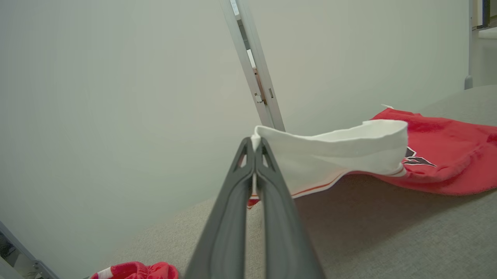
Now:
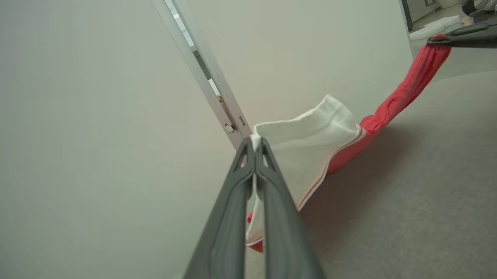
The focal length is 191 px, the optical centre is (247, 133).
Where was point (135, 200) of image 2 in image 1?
[170, 145]
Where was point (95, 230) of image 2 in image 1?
[137, 163]
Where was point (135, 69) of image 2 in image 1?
[184, 31]
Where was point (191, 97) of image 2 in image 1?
[228, 64]
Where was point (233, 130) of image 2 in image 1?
[262, 101]
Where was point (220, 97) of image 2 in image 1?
[256, 70]
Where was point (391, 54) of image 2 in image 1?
[446, 48]
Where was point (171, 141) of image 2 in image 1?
[206, 101]
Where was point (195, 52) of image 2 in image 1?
[238, 21]
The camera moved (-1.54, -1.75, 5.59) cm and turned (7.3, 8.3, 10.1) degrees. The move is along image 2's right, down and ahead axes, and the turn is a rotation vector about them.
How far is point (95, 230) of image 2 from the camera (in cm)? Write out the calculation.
In image 1: (137, 163)
Lens distortion: too large to triangulate
Depth by eye ≈ 50.4 cm
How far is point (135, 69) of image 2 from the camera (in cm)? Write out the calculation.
In image 1: (184, 31)
Lens distortion: small
Without the rotation = (184, 31) rotated by (-7.3, -8.3, -10.1) degrees = (141, 70)
Shift in x = 141 − 135 = 6 px, too small to triangulate
Depth by eye ≈ 51.1 cm
